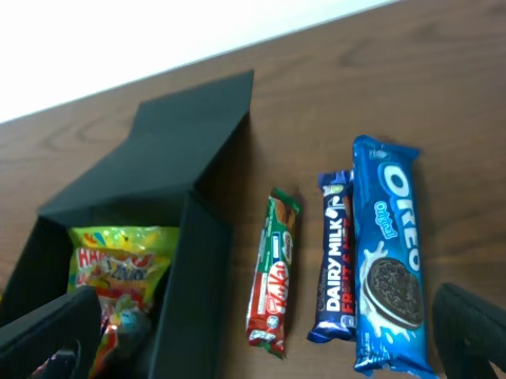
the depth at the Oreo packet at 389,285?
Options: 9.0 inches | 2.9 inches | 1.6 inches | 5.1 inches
9.0 inches
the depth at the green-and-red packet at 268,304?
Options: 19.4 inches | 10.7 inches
10.7 inches
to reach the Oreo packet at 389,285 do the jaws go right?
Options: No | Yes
Yes
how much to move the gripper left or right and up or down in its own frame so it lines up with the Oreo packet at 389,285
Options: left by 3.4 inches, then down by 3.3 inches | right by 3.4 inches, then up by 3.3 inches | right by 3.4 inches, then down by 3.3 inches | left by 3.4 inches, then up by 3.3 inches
right by 3.4 inches, then down by 3.3 inches
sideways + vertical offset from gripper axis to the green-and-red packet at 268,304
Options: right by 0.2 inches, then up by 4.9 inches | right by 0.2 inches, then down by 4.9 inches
right by 0.2 inches, then down by 4.9 inches
